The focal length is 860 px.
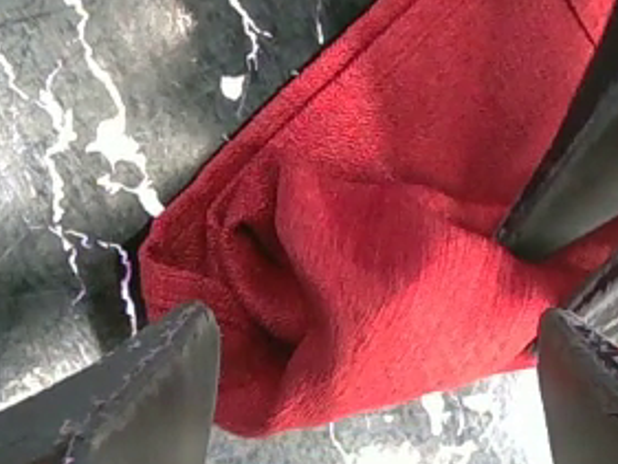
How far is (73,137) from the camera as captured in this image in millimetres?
176

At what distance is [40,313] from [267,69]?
0.243ft

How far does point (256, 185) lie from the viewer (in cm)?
19.6

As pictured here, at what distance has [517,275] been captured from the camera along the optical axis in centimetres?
20.3

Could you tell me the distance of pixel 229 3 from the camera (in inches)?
7.65

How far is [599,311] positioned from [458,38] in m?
0.086

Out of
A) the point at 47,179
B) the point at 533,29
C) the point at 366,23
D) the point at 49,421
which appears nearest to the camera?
the point at 49,421

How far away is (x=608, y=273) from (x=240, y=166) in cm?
8.9

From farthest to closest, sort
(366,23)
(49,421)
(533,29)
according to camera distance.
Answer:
(533,29)
(366,23)
(49,421)

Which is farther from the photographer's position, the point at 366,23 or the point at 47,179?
the point at 366,23

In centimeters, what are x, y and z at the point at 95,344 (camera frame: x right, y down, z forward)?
(-4.4, 2.3, 18.3)

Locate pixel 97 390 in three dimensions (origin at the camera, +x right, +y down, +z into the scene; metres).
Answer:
(-0.024, 0.019, 0.104)

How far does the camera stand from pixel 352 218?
0.189m

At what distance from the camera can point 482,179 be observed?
0.243 meters

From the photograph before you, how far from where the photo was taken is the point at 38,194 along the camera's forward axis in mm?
173

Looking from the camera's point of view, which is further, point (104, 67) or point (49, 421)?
point (104, 67)

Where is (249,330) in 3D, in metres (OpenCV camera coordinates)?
(-0.013, 0.022, 0.191)

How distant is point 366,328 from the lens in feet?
0.571

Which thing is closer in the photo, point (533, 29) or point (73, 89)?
point (73, 89)

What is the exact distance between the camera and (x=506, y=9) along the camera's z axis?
0.808ft

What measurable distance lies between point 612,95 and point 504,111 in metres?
0.056

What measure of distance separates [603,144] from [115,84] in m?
0.115
